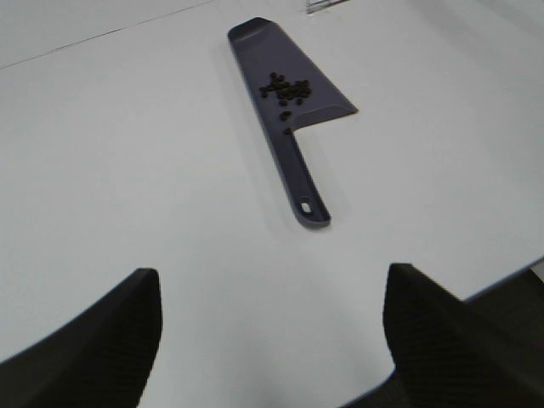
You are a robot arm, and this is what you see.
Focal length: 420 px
The z-distance from the camera to the coffee bean located at column 287, row 89 is 0.51 meters.
Judging by eye, the grey dustpan located at column 292, row 115 is 0.49 meters from the camera.
The depth of the surface at column 221, row 127 is 0.49 meters.
distance from the coffee bean located at column 287, row 89 to the grey dustpan located at column 292, row 115 is roughly 0.04 meters
